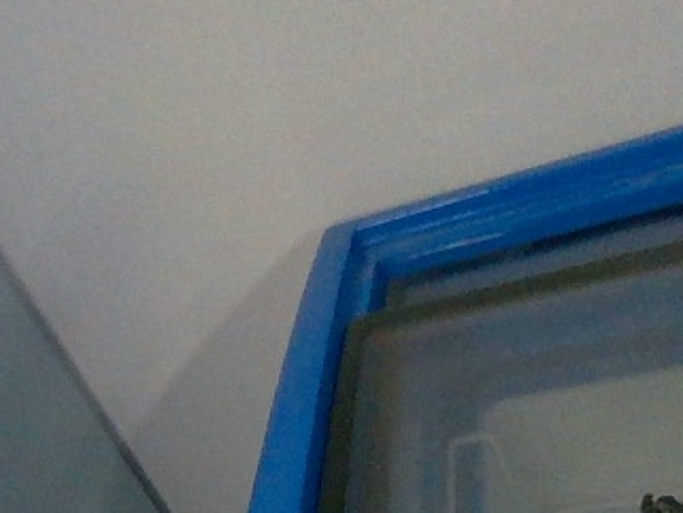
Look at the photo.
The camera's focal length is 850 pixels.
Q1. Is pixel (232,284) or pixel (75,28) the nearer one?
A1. pixel (75,28)

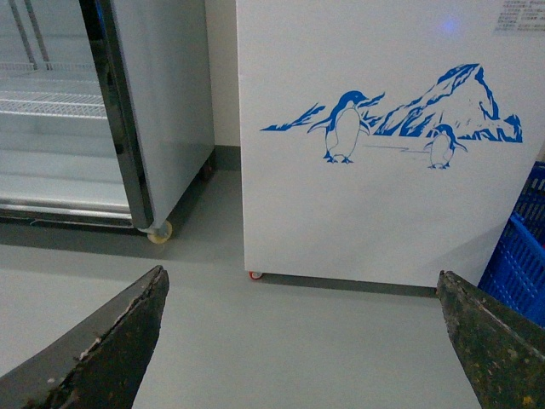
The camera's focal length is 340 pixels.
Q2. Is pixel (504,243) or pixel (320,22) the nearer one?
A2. pixel (320,22)

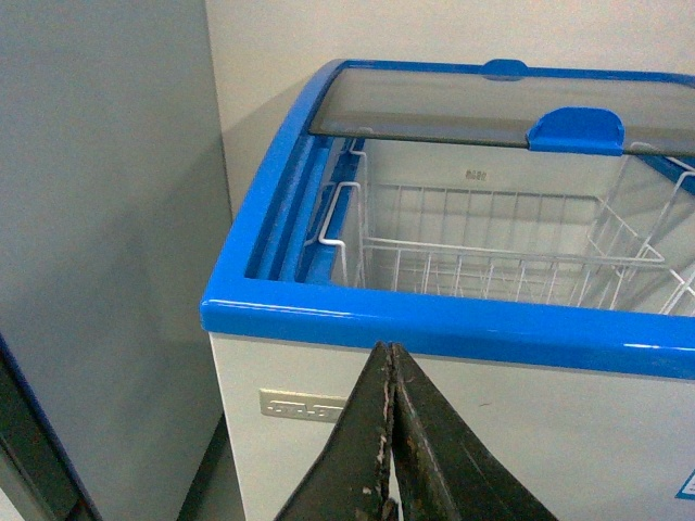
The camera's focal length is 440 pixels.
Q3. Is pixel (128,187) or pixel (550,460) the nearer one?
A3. pixel (550,460)

